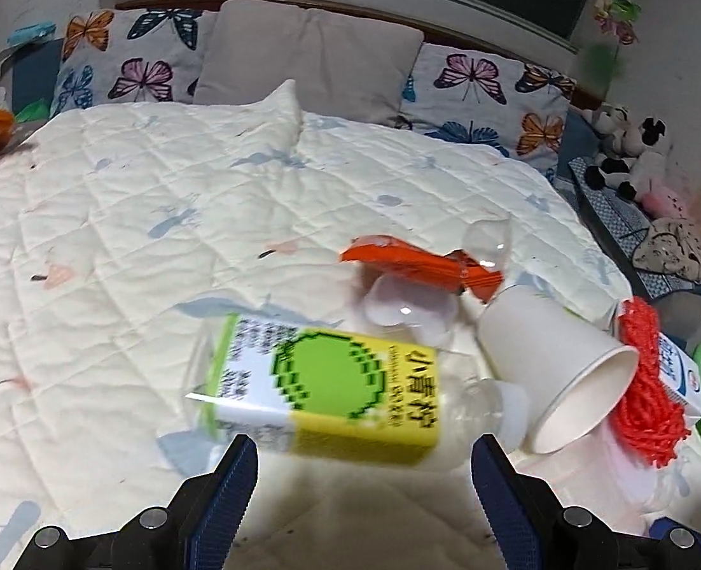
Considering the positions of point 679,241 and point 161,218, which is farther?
point 679,241

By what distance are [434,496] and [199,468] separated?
0.117 m

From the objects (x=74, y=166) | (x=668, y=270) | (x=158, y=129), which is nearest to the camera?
(x=74, y=166)

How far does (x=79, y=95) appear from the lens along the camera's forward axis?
0.867 m

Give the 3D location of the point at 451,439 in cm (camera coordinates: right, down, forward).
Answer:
(4.8, 7.1, 16.8)

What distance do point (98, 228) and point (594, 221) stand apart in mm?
1363

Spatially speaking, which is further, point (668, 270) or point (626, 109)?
point (626, 109)

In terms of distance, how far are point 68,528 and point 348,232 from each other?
10.90 inches

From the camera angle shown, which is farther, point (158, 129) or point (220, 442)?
point (158, 129)

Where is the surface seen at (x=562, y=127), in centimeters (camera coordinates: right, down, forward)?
(68.8, -54.6, 109.1)

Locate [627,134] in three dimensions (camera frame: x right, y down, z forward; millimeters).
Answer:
(939, -562, 1038)

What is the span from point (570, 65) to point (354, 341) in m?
2.202

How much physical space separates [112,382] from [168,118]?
1.251 ft

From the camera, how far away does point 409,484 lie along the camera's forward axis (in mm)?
174

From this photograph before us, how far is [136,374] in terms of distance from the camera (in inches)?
7.44

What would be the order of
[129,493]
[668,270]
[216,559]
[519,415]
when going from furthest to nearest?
[668,270] → [519,415] → [129,493] → [216,559]

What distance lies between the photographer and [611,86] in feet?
4.231

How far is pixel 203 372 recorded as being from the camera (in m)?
0.151

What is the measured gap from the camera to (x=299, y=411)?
5.82 inches

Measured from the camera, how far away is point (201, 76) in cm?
95.9

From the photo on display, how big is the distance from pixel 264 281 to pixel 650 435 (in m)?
0.267

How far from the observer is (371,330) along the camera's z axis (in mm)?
242

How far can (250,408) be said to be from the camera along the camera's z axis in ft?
0.476
